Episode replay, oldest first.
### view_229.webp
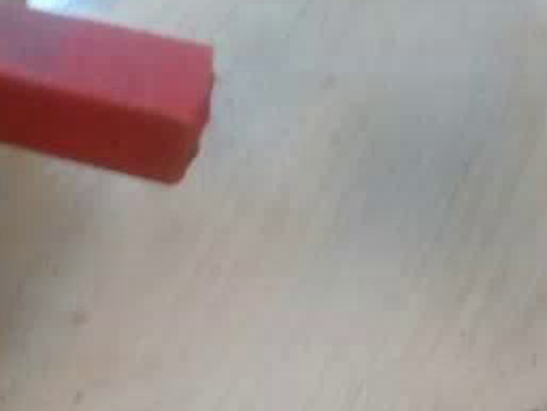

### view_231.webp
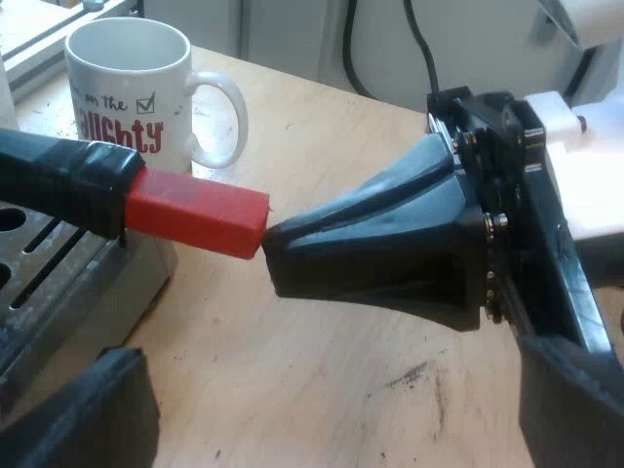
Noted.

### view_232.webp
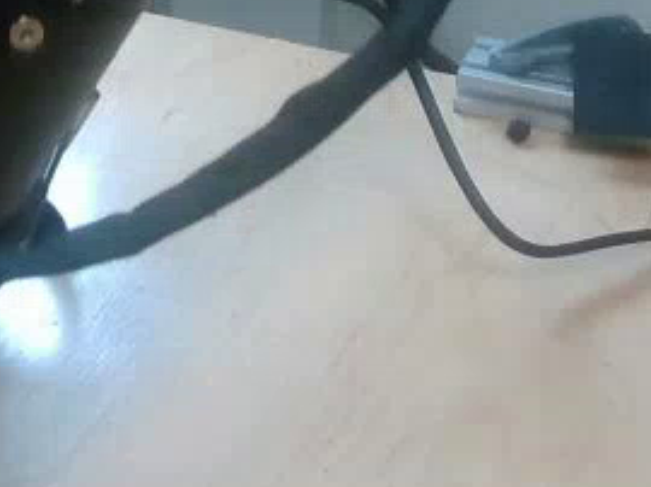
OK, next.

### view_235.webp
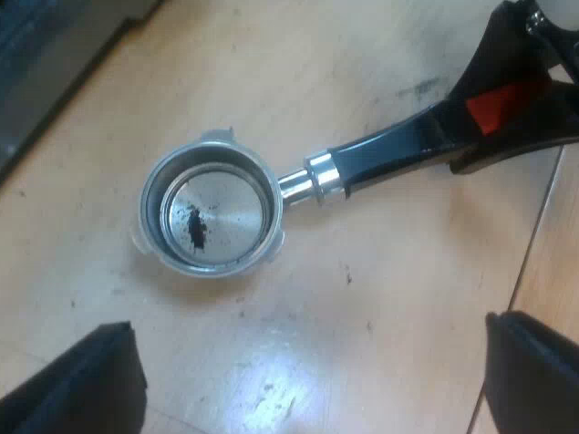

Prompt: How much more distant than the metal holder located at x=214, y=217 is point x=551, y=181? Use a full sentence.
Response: The range offset of point x=551, y=181 beyond the metal holder located at x=214, y=217 is 5.8 cm.

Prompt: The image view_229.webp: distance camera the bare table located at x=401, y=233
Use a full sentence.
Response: Looking through the camera, the bare table located at x=401, y=233 is about 40.2 cm away.

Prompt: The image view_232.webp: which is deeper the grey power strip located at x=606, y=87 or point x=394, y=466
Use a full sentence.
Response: Between point x=394, y=466 and the grey power strip located at x=606, y=87, the one that lies farther from the camera is the grey power strip located at x=606, y=87.

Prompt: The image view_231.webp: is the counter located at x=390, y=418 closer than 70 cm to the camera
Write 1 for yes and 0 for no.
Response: 1

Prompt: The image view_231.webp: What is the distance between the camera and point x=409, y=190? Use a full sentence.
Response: Along the camera's viewing axis, point x=409, y=190 is 20.3 cm out.

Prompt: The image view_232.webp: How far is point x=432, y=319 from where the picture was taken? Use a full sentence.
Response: The range from the camera to point x=432, y=319 is 54.0 cm.

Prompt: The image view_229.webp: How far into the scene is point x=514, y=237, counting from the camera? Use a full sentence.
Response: The distance from the camera to point x=514, y=237 is 40.8 cm.

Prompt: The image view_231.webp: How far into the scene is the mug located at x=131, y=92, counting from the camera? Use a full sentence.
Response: The mug located at x=131, y=92 sits 37.9 cm from the camera.

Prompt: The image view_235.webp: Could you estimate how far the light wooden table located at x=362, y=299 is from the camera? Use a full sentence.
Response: The distance between the camera and the light wooden table located at x=362, y=299 comes out to 27.4 cm.

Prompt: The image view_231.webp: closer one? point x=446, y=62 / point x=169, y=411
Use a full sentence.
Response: Of point x=446, y=62 and point x=169, y=411, the camera is closer to point x=169, y=411.

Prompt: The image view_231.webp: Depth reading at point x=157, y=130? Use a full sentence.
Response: The range from the camera to point x=157, y=130 is 40.5 cm.

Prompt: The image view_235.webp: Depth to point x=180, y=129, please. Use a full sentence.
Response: From where the picture was taken, point x=180, y=129 is about 29.9 cm away.

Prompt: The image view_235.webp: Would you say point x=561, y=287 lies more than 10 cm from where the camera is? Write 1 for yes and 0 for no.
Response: 1

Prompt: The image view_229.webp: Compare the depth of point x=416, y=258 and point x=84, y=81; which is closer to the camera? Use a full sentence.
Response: Of point x=416, y=258 and point x=84, y=81, nearest the camera position is point x=84, y=81.

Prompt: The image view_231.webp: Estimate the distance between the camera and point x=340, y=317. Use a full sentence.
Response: The z-distance from the camera to point x=340, y=317 is 37.4 cm.

